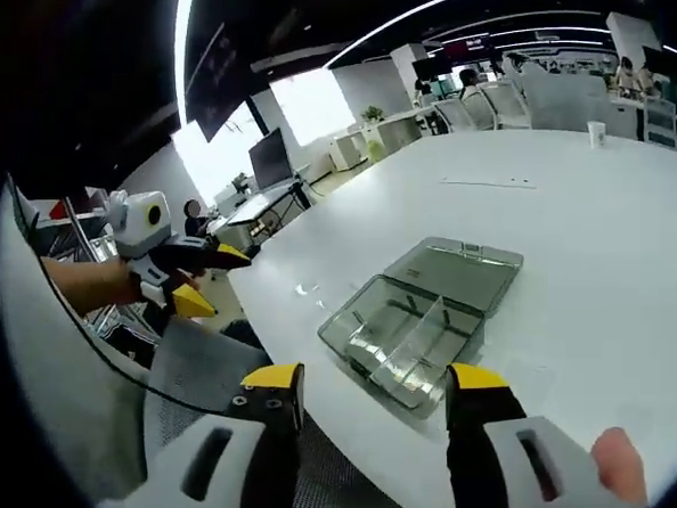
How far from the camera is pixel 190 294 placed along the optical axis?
20.2cm

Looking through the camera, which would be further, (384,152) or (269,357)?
(384,152)

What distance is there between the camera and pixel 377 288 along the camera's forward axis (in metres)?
0.323

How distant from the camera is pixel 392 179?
77.8 centimetres

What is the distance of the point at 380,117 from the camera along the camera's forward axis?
3883mm

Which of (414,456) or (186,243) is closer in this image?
(414,456)

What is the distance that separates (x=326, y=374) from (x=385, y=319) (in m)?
0.109

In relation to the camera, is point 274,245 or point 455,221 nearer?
point 455,221

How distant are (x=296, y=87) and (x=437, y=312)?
5.505 m

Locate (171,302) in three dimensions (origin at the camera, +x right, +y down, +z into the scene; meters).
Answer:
(-0.171, 0.047, 0.196)

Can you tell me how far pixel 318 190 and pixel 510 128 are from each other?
335.4 cm

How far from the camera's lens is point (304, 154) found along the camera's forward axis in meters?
4.719

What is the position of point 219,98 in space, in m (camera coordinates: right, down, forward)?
(-0.529, -0.654, 0.770)

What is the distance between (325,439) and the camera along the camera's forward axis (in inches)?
8.44

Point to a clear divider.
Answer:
[407, 337]

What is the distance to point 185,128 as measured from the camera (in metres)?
3.258

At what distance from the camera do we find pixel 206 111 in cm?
86.9

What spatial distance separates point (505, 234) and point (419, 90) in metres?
4.559
